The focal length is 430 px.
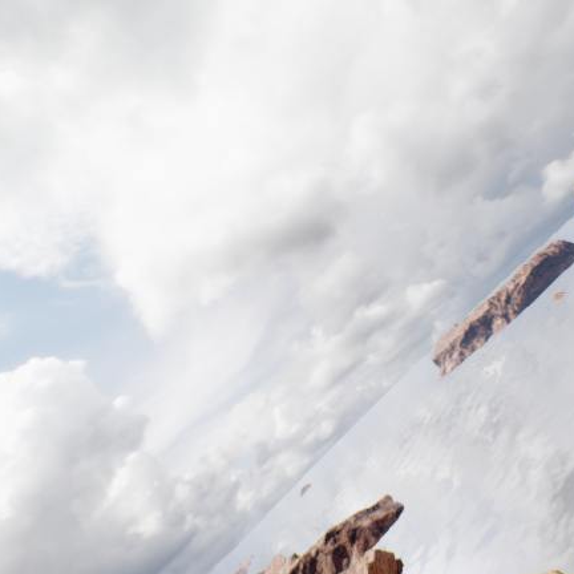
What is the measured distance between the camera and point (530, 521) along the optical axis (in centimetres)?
6114

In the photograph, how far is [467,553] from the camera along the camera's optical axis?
6874 cm

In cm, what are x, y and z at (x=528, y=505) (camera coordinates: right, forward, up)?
(3820, 6504, -3421)

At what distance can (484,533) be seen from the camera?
6926 centimetres

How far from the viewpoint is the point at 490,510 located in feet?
241

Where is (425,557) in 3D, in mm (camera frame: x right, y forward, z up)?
(26627, 79561, -50725)

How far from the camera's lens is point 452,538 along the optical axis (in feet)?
252

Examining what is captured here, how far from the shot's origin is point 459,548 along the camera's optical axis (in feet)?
237

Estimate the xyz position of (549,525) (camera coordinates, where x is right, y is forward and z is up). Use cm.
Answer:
(3640, 5689, -3273)

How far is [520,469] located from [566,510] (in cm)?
2097

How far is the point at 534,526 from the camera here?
2335 inches

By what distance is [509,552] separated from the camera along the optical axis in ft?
196

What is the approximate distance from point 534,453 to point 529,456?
4.27 feet

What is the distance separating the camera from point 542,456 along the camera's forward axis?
7348 centimetres
